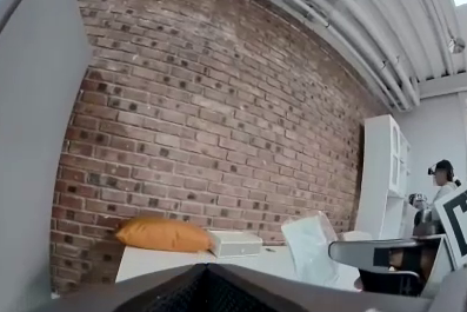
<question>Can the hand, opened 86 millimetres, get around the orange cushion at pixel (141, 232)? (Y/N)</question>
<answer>N</answer>
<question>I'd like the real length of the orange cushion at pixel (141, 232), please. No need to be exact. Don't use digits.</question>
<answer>Three hundred fifty-four millimetres</answer>
